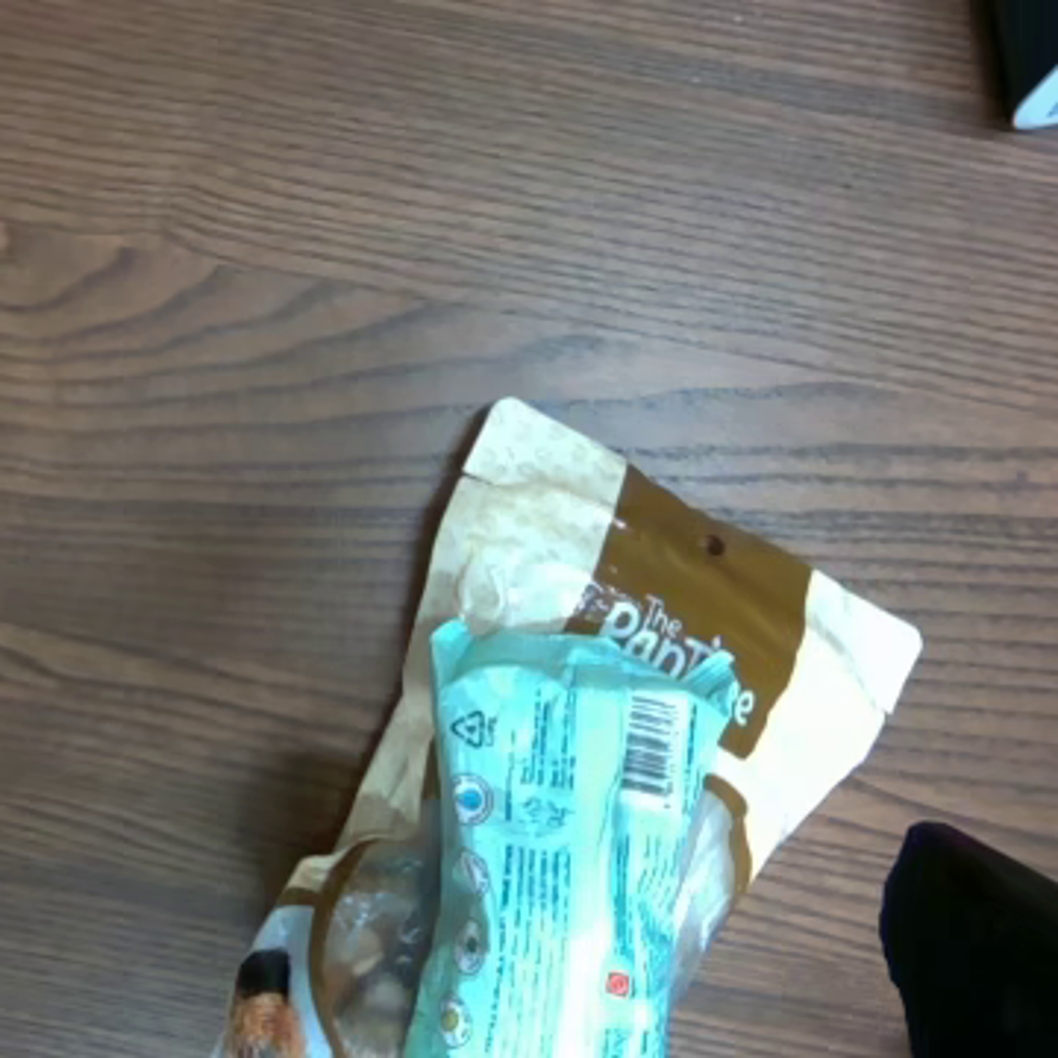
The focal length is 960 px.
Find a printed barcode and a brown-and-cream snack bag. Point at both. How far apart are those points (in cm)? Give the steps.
Printed barcode: pixel (650, 765), depth ~ 24.1 cm
Brown-and-cream snack bag: pixel (571, 553), depth ~ 26.2 cm
Difference in the image plane ~ 5.6 cm
Depth difference = 26.2 - 24.1 = 2.1 cm
Total distance = sqrt(difference in the image plane**2 + depth difference**2) = sqrt(5.6**2 + 2.1**2) = 6.0 cm
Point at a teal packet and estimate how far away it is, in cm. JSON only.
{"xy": [577, 736], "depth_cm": 24.3}
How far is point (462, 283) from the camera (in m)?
0.297
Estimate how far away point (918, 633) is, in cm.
29.7
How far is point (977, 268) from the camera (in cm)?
29.6
